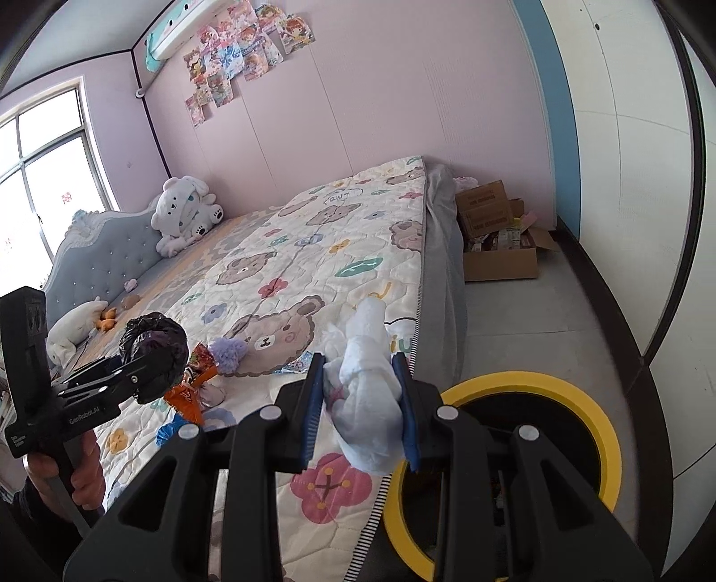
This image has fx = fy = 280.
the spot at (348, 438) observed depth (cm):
8.8
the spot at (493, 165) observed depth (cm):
130.8
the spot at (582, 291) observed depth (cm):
102.6
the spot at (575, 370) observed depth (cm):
74.6
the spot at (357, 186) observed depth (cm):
136.4
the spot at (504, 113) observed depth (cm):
110.1
